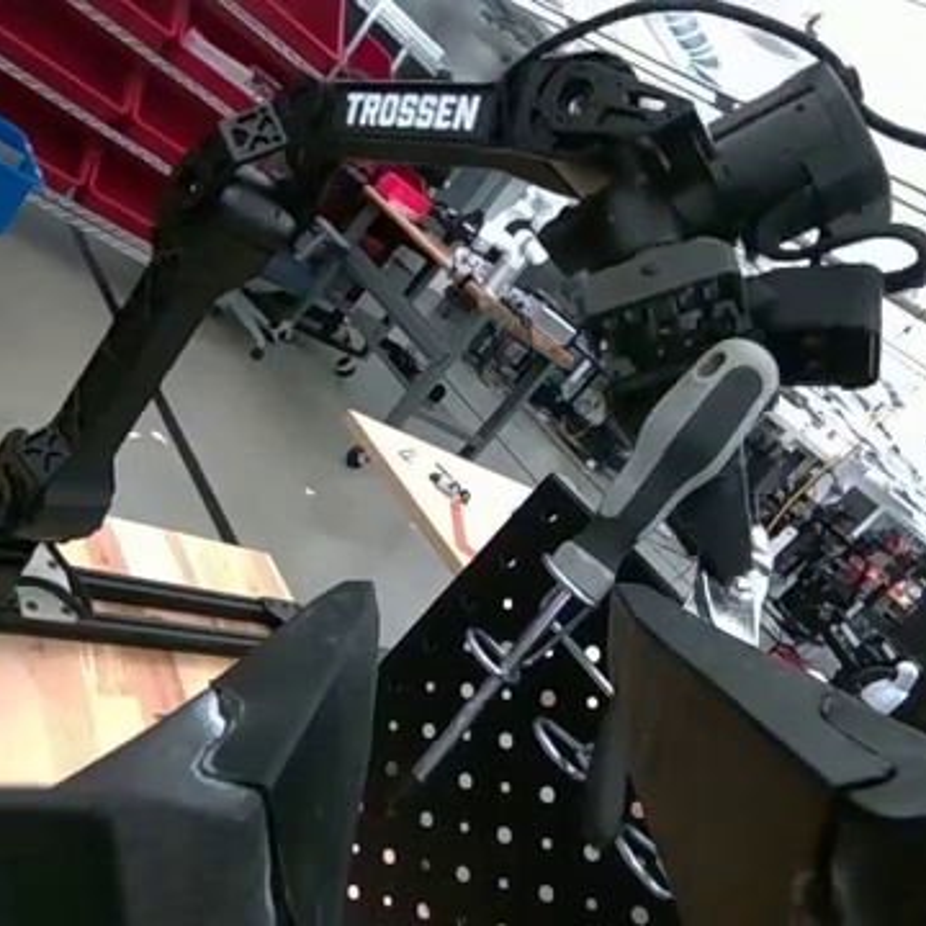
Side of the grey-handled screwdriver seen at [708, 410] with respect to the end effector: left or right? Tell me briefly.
My answer: right.
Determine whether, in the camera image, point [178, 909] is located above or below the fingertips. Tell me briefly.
Point [178, 909] appears below the fingertips in the camera image.
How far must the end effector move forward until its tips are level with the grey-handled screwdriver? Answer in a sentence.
The grey-handled screwdriver is 16.6 centimeters ahead.
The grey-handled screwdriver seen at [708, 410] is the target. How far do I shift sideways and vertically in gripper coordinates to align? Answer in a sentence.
You'd move 8.6 centimeters to the right and 2.3 centimeters down.
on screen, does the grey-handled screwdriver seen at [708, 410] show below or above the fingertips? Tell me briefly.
The grey-handled screwdriver seen at [708, 410] appears above the fingertips in the image.
